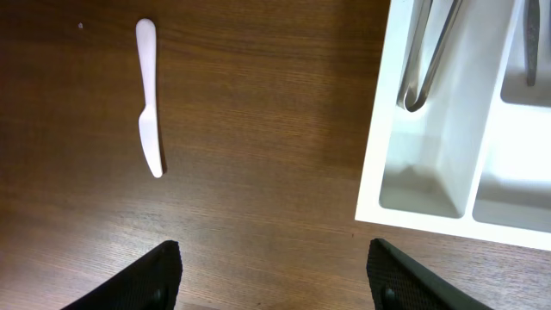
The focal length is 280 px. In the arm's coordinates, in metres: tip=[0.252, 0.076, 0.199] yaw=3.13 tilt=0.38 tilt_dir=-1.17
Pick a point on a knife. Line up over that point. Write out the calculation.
Knife: at (146, 34)
Spot straight below the gripper: (306, 166)
Error right in the image ≈ -0.178 m
Error up in the image ≈ 0.142 m
Image right, in the arm's axes = (cos(yaw), sin(yaw)) = (cos(3.13), sin(3.13)) = (-1.000, 0.012)
Image up, in the arm's axes = (-sin(yaw), cos(yaw)) = (-0.012, -1.000)
Move = error right × image right + error up × image up = -0.178 × (-1.000, 0.012) + 0.142 × (-0.012, -1.000) = (0.176, -0.144) m
Goal = tip + move = (0.252, 0.076) + (0.176, -0.144) = (0.428, -0.068) m
Length of the move = √(0.176² + (-0.144)²) = 0.227 m
Lined up already (within 0.02 m)? 0.227 ≥ 0.02, so no
